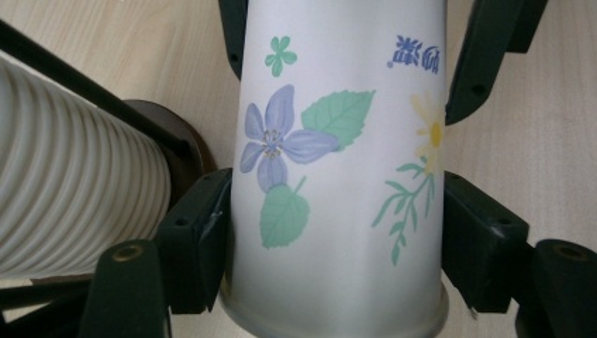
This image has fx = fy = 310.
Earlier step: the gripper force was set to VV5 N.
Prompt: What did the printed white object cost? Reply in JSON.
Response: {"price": null, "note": "cannot tell from the photo"}

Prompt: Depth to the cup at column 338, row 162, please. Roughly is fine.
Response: Approximately 5cm.

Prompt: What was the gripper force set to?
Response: VV5 N

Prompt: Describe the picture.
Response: A dark gripper is around a white cup-like object printed with flowers and leaves, with a ribbed white cylindrical object and dark rods to the left, over a pale wood-look surface.

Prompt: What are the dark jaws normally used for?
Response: Gripping and holding objects

